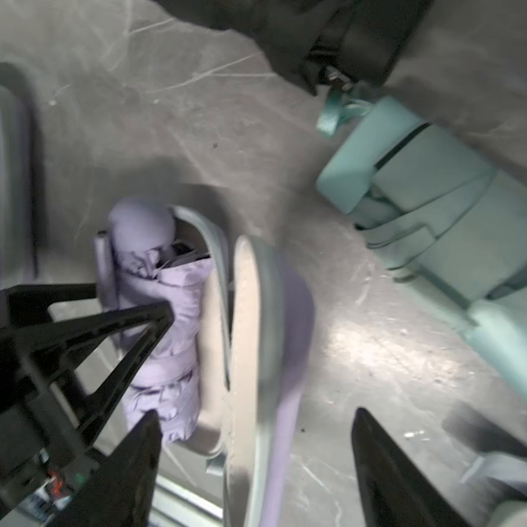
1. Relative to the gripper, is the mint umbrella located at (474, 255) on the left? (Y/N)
N
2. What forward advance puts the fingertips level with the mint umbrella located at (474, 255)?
about 50 mm
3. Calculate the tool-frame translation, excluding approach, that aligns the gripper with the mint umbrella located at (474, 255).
right: 94 mm, then up: 33 mm
